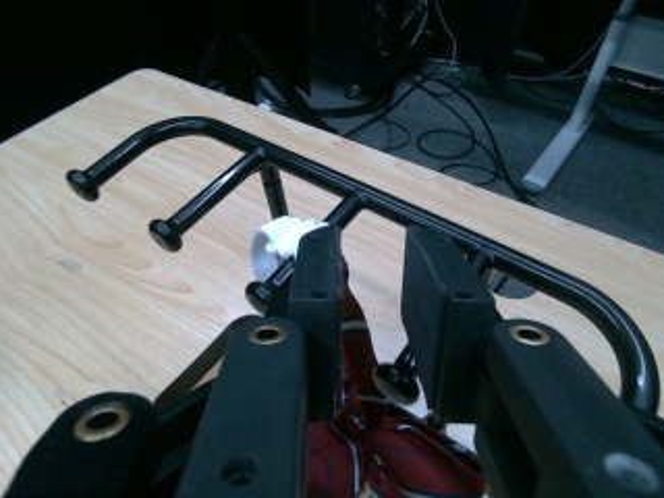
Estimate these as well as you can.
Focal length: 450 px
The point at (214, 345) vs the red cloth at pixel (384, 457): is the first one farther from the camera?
yes

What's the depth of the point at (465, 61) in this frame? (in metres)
Maybe 1.70 metres.

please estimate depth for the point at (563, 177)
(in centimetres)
Approximately 134 centimetres.

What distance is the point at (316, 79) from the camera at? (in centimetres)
177 centimetres from the camera.

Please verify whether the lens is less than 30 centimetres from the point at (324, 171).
yes

